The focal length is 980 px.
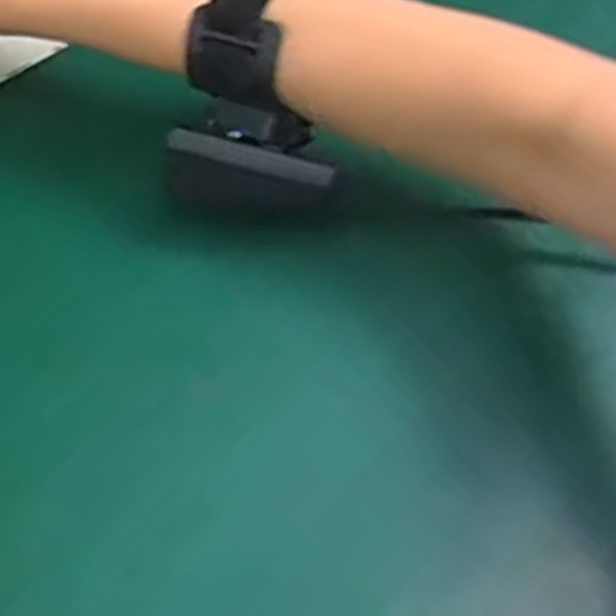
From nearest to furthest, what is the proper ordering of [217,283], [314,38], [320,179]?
1. [314,38]
2. [320,179]
3. [217,283]

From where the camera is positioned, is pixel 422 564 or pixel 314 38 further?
pixel 422 564

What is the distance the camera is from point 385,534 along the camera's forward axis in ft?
1.477

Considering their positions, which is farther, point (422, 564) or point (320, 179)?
point (422, 564)

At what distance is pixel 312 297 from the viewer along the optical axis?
42.6 centimetres

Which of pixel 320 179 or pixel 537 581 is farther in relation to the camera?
pixel 537 581

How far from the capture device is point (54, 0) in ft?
1.148

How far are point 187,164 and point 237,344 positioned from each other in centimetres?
9.2

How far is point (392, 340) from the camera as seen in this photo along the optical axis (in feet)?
1.401

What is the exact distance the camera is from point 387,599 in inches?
17.88

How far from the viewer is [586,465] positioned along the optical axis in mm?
418

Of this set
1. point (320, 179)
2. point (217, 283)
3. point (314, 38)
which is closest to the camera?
point (314, 38)

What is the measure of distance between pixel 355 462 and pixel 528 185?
0.565 ft

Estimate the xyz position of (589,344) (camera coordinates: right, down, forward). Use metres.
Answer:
(0.113, 0.014, 0.400)

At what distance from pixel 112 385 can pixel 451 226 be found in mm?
159

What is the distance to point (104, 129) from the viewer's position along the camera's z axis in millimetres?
434

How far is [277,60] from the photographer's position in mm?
336

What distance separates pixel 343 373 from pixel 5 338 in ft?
0.475

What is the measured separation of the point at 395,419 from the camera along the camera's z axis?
43.8cm

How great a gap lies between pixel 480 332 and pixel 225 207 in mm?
118

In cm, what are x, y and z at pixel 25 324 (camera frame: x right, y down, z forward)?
(-12.1, 0.6, 42.9)

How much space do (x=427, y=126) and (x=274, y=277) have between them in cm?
12.3

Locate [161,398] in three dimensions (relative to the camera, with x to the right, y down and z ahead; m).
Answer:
(-0.063, 0.037, 0.434)
